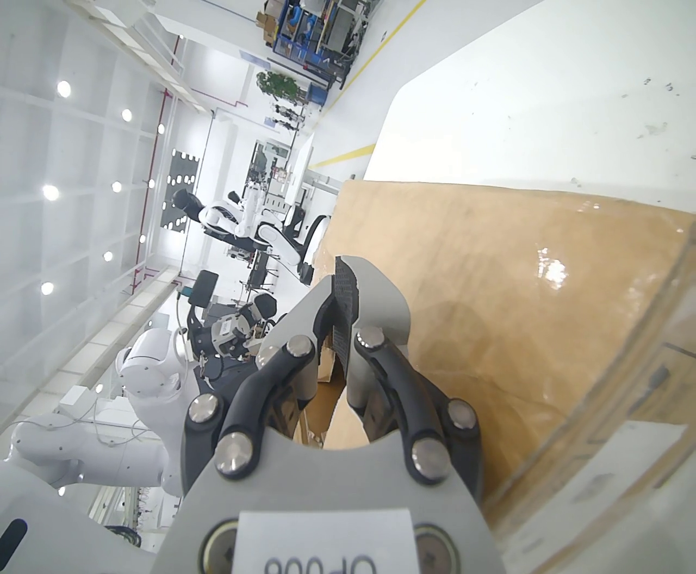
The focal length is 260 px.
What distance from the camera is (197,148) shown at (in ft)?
21.066

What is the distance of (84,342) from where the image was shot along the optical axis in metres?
5.101

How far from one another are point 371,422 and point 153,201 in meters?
8.113

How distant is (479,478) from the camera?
0.188 ft

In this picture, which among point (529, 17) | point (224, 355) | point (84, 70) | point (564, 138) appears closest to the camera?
point (564, 138)

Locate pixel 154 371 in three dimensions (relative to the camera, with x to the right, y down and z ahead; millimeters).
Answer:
(-311, 157, 433)

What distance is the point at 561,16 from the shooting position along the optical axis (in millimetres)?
239

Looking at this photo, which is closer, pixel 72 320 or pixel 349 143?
pixel 349 143

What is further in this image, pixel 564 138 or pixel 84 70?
pixel 84 70

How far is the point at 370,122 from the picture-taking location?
2669 mm

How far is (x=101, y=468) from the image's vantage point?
0.458 meters

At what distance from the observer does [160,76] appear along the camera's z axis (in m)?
5.287

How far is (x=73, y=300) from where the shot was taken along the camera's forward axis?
4851 millimetres

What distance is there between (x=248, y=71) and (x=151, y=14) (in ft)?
6.587

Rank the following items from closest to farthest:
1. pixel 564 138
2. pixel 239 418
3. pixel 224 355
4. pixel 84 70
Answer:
pixel 239 418
pixel 564 138
pixel 224 355
pixel 84 70

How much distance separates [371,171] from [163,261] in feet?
25.521

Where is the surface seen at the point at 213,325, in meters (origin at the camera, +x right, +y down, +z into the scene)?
(-0.225, 0.085, 0.467)

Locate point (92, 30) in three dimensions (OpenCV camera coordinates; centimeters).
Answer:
(-398.8, -404.7, 367.7)

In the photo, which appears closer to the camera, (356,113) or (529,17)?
(529,17)

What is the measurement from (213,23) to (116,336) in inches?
253.81

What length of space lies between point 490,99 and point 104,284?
754.6cm

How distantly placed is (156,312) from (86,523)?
23.720 feet

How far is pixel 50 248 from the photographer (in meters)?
4.106
